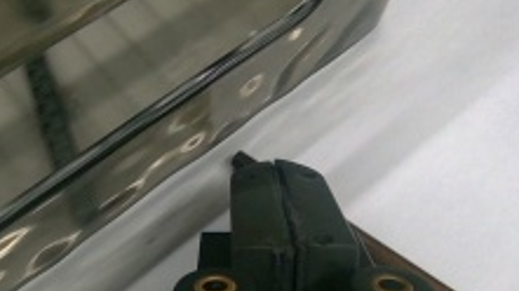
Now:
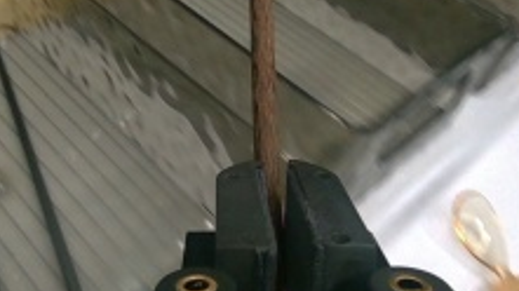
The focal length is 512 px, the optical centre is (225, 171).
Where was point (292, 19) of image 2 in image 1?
out of view
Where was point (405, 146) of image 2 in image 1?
out of view
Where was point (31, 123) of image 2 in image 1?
out of view
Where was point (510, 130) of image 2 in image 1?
out of view
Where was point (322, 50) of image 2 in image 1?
out of view
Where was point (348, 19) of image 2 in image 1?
out of view
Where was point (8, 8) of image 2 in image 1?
out of view
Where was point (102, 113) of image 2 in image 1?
out of view
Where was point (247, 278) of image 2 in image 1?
on the gripper
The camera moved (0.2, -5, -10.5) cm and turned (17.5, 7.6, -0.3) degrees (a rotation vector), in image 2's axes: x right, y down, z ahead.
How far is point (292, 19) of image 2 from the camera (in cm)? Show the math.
In image 1: out of view, so can't triangulate
Estimated depth ≈ 39.8 cm
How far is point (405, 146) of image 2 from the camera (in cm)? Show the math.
In image 1: out of view, so can't triangulate
Estimated depth ≈ 29.0 cm
